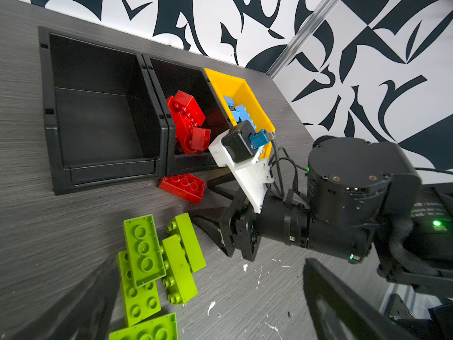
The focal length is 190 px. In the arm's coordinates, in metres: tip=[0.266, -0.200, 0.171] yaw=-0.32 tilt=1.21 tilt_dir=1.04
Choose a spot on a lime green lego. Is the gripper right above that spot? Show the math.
Lime green lego: at (148, 269)
Where the gripper would land: (139, 302)
Offset right in the image ≈ 0.001 m
Offset up in the image ≈ 0.025 m
Image right, in the arm's axes = (cos(yaw), sin(yaw)) = (cos(-0.32), sin(-0.32)) = (0.949, -0.315)
Image up, in the arm's axes = (-sin(yaw), cos(yaw)) = (0.315, 0.949)
Move = offset right * image right + offset up * image up = 0.001 * (0.949, -0.315) + 0.025 * (0.315, 0.949) = (0.009, 0.023) m
Target = tip + move = (0.266, -0.200) + (0.009, 0.023) = (0.275, -0.177) m
Distance to move = sqrt(0.009^2 + 0.023^2) = 0.025 m
Lined up (within 0.02 m)? 0.025 >= 0.02, so no
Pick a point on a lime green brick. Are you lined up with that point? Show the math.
Lime green brick: at (180, 285)
Where the gripper would land: (139, 302)
Offset right in the image ≈ 0.037 m
Offset up in the image ≈ 0.014 m
Image right, in the arm's axes = (cos(yaw), sin(yaw)) = (cos(-0.32), sin(-0.32)) = (0.949, -0.315)
Image up, in the arm's axes = (-sin(yaw), cos(yaw)) = (0.315, 0.949)
Move = offset right * image right + offset up * image up = 0.037 * (0.949, -0.315) + 0.014 * (0.315, 0.949) = (0.040, 0.002) m
Target = tip + move = (0.266, -0.200) + (0.040, 0.002) = (0.306, -0.198) m
Distance to move = sqrt(0.040^2 + 0.002^2) = 0.040 m
Lined up (within 0.02 m)? 0.040 >= 0.02, so no
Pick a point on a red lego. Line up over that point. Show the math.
Red lego: at (183, 186)
Where the gripper would land: (139, 302)
Offset right in the image ≈ 0.034 m
Offset up in the image ≈ 0.133 m
Image right, in the arm's axes = (cos(yaw), sin(yaw)) = (cos(-0.32), sin(-0.32)) = (0.949, -0.315)
Image up, in the arm's axes = (-sin(yaw), cos(yaw)) = (0.315, 0.949)
Move = offset right * image right + offset up * image up = 0.034 * (0.949, -0.315) + 0.133 * (0.315, 0.949) = (0.074, 0.116) m
Target = tip + move = (0.266, -0.200) + (0.074, 0.116) = (0.340, -0.084) m
Distance to move = sqrt(0.074^2 + 0.116^2) = 0.138 m
Already lined up (within 0.02 m)? 0.138 >= 0.02, so no
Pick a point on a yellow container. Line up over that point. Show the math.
Yellow container: at (231, 86)
Where the gripper would land: (139, 302)
Offset right in the image ≈ 0.113 m
Offset up in the image ≈ 0.386 m
Image right, in the arm's axes = (cos(yaw), sin(yaw)) = (cos(-0.32), sin(-0.32)) = (0.949, -0.315)
Image up, in the arm's axes = (-sin(yaw), cos(yaw)) = (0.315, 0.949)
Move = offset right * image right + offset up * image up = 0.113 * (0.949, -0.315) + 0.386 * (0.315, 0.949) = (0.229, 0.331) m
Target = tip + move = (0.266, -0.200) + (0.229, 0.331) = (0.495, 0.131) m
Distance to move = sqrt(0.229^2 + 0.331^2) = 0.402 m
Already lined up (within 0.02 m)? 0.402 >= 0.02, so no
